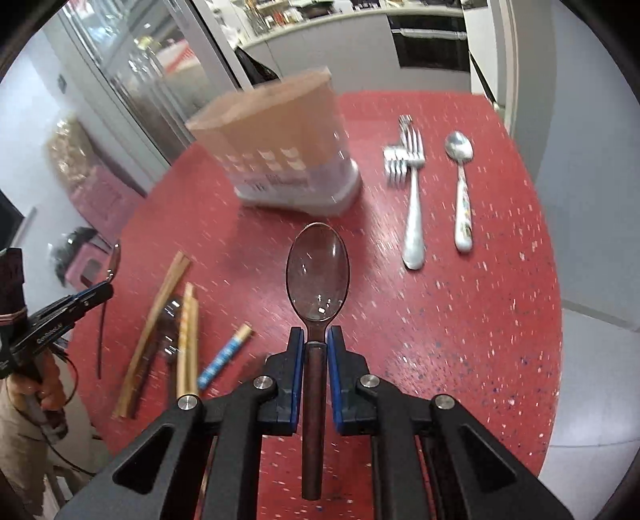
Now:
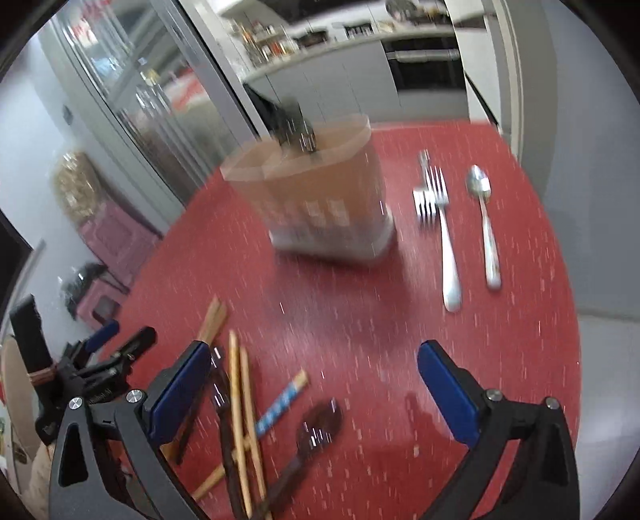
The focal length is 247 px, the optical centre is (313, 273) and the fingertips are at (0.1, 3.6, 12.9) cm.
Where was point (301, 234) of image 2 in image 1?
[262, 185]
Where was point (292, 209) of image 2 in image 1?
[250, 158]
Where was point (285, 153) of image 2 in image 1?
[246, 102]
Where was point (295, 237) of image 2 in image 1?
[257, 188]
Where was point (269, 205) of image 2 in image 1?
[228, 155]
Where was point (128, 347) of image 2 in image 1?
[86, 295]
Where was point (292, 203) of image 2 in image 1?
[249, 152]
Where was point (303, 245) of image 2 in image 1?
[265, 197]
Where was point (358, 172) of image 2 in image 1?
[312, 115]
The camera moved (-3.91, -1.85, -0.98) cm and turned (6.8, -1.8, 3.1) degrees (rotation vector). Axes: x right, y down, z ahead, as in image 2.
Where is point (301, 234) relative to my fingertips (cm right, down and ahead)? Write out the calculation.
Same point in image 1: (262, 185)
Lens distortion: too large to triangulate
Depth by eye ≈ 27.4 cm
Right of the camera = (x − centre x) × depth / focal length = (301 − 313) × 27.4 / 247 = -1.3 cm
Down from the camera = (y − centre y) × depth / focal length = (234 − 273) × 27.4 / 247 = -4.3 cm
From the fingertips = (right, down, depth) − fingertips = (-1.3, -4.3, 27.4) − (0.1, 3.6, 12.9) = (-1.4, -7.9, 14.5) cm
Would the fingertips close on that exact spot? no
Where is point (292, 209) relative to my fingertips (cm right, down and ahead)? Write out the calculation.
Same point in image 1: (250, 158)
Lens distortion: too large to triangulate
Depth by eye ≈ 24.0 cm
Right of the camera = (x − centre x) × depth / focal length = (292 − 313) × 24.0 / 247 = -2.0 cm
Down from the camera = (y − centre y) × depth / focal length = (209 − 273) × 24.0 / 247 = -6.2 cm
From the fingertips = (right, down, depth) − fingertips = (-2.0, -6.2, 24.0) − (0.1, 3.6, 12.9) = (-2.1, -9.8, 11.1) cm
Would the fingertips close on that exact spot? no
